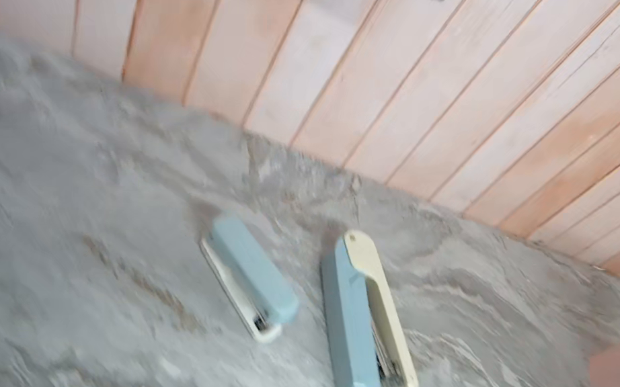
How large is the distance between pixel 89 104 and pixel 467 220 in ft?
1.548

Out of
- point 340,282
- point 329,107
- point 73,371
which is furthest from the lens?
point 329,107

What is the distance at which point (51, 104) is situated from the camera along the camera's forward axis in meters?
0.423

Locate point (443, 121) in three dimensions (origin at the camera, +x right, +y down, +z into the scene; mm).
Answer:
(156, -76, 532)

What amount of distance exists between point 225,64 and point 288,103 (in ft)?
0.253

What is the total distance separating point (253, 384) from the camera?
35.3 cm

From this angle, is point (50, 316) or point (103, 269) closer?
point (50, 316)

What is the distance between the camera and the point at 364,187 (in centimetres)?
55.6

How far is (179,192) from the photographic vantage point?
43.0 cm

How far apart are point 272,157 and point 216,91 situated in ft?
0.289

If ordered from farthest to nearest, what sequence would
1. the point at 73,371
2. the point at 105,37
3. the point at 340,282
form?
the point at 105,37
the point at 340,282
the point at 73,371

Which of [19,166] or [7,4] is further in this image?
[7,4]

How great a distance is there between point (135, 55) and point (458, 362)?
44.0 cm

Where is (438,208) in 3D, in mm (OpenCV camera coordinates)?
(172, 22, 600)

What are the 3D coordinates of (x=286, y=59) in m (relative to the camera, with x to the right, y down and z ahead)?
(-0.023, -0.124, 0.470)

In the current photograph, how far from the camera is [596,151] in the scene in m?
0.572

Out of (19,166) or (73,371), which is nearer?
(73,371)

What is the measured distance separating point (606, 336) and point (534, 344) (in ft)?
0.552

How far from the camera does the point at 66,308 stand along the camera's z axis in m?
0.325

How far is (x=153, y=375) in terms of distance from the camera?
323 mm

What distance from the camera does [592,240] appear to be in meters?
0.689

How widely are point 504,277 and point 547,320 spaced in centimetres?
7.8

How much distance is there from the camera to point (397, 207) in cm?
56.5
